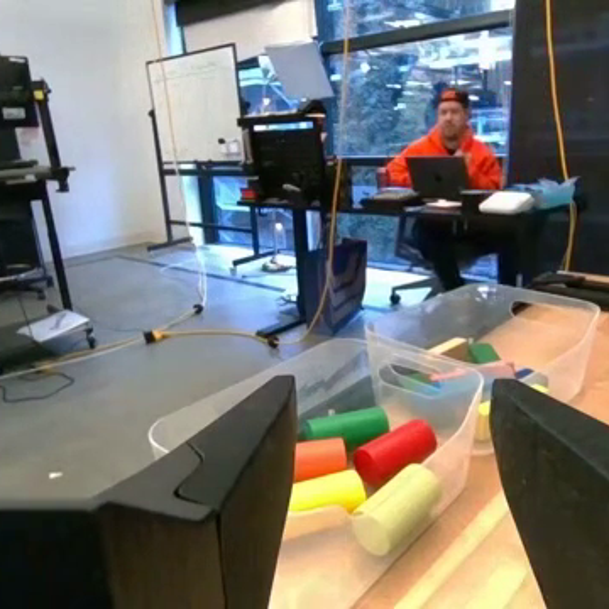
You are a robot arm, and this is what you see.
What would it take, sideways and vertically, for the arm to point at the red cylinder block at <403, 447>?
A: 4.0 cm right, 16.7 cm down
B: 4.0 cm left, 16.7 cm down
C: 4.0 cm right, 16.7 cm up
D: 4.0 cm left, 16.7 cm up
A
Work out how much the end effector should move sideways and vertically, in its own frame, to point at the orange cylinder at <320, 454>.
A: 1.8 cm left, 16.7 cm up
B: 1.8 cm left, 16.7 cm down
B
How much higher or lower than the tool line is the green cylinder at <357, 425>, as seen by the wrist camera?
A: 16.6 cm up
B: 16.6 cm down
B
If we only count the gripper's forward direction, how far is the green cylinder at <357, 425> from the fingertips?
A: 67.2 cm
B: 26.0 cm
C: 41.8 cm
B
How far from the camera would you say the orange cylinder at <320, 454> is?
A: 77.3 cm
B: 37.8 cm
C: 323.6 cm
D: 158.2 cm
B
